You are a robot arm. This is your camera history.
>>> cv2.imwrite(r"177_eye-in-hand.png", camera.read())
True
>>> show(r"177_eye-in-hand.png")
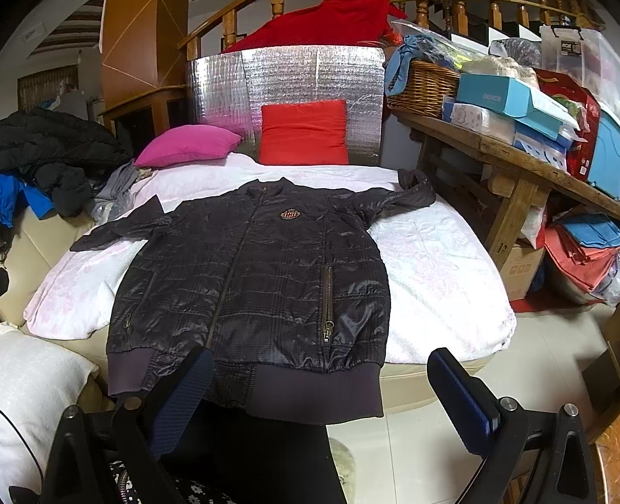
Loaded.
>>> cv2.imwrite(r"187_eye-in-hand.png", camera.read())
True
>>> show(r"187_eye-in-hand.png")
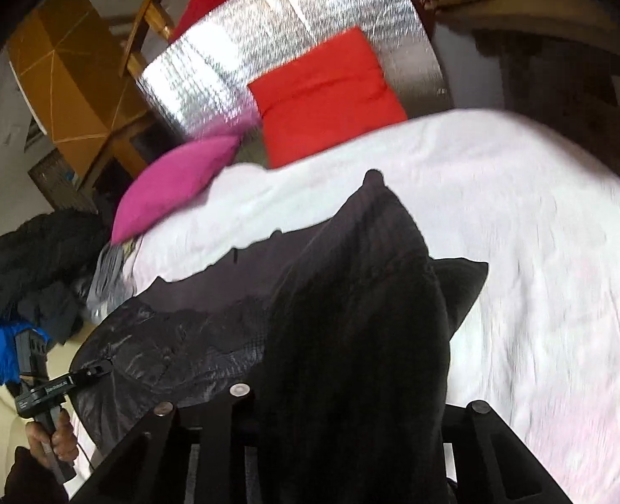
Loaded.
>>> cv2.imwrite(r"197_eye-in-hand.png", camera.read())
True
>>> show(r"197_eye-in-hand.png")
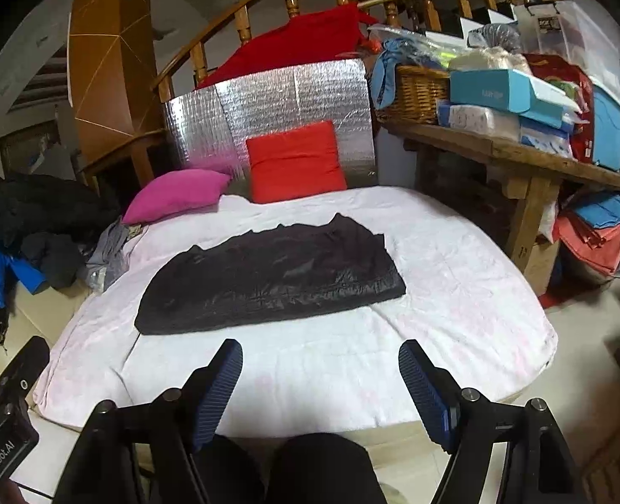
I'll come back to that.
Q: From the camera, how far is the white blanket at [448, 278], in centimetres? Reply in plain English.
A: From the lens, the white blanket at [448, 278] is about 43.3 cm away.
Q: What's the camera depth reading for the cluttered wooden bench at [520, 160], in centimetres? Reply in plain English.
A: The depth of the cluttered wooden bench at [520, 160] is 40.7 cm.
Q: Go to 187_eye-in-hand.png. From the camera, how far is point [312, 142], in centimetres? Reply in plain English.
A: The depth of point [312, 142] is 58.4 cm.
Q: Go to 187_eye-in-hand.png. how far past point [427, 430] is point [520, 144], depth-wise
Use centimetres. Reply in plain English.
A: With point [427, 430] set to zero depth, point [520, 144] sits at 19.4 cm.
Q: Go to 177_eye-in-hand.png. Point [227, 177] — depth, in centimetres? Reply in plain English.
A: The depth of point [227, 177] is 86.1 cm.
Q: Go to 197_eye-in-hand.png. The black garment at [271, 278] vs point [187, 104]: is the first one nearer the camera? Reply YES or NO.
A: YES
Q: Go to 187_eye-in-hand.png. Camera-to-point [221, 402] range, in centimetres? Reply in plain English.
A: Measured from the camera, point [221, 402] is 7.6 cm away.
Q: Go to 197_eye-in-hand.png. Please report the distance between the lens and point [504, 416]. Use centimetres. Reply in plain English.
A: The camera is separated from point [504, 416] by 5.6 cm.
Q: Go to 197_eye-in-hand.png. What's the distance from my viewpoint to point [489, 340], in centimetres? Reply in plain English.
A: Relative to the camera, point [489, 340] sits at a depth of 31.1 cm.
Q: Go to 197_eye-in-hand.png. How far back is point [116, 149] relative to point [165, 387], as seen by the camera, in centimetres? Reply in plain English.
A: From the viewpoint, point [116, 149] is farther than point [165, 387] by approximately 53.9 cm.
